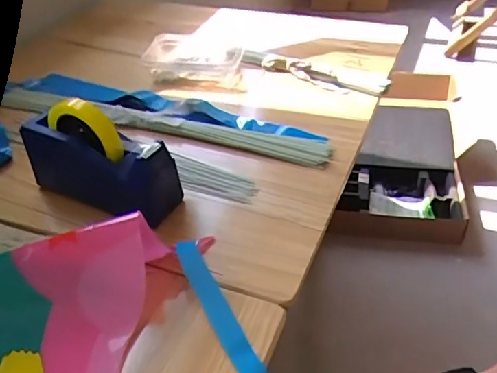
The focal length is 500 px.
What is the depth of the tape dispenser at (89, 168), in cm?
63.7
